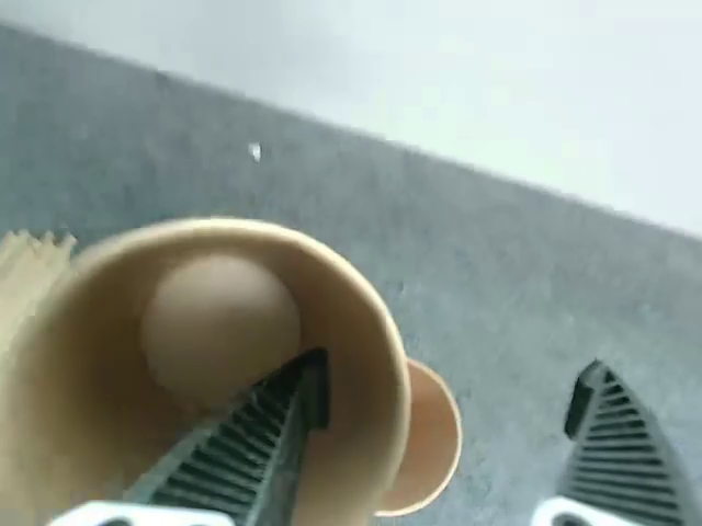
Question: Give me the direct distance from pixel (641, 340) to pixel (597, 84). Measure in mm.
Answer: about 191 mm

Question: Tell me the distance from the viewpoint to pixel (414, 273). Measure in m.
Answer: about 0.366 m

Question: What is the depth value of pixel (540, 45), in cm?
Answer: about 30.7 cm

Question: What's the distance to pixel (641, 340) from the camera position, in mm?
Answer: about 375 mm

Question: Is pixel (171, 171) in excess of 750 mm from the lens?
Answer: no

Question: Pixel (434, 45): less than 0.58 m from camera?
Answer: yes

